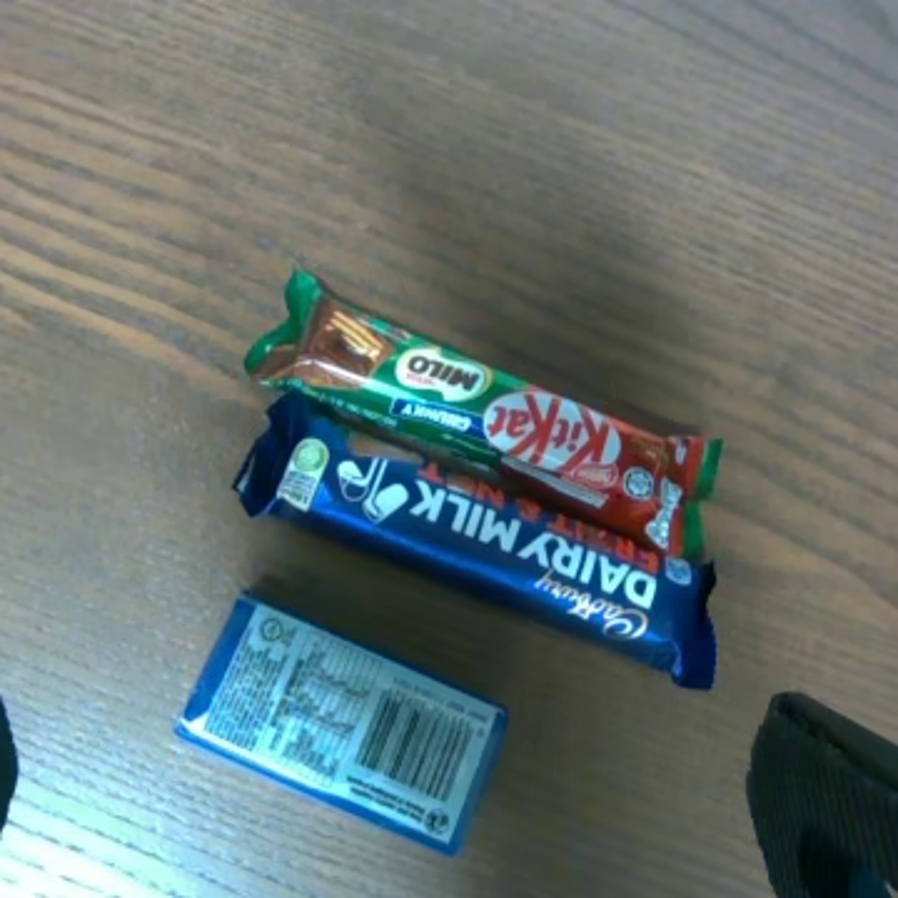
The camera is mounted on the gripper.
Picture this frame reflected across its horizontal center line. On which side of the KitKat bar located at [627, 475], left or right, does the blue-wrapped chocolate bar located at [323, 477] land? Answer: left
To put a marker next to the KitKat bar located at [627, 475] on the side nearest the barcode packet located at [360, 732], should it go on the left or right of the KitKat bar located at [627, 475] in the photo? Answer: left
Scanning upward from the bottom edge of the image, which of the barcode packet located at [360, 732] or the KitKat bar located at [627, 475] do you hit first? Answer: the barcode packet
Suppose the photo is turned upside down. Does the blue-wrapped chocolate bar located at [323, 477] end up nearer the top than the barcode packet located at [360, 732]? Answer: no
